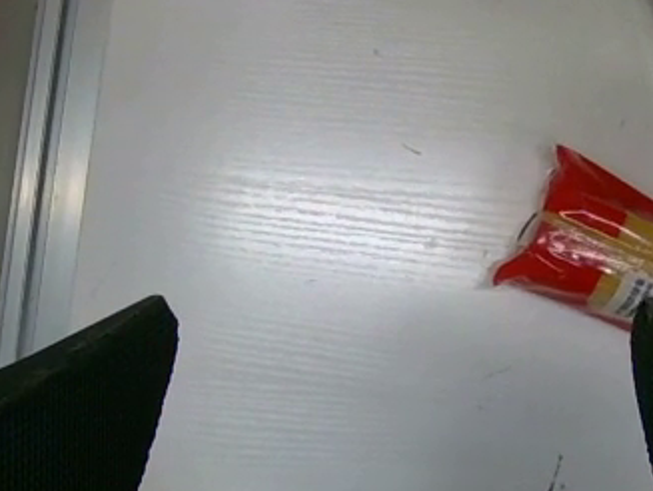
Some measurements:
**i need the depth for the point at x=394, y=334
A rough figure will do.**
42 centimetres

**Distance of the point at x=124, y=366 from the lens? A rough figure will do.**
13 centimetres

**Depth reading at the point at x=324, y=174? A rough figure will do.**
43 centimetres

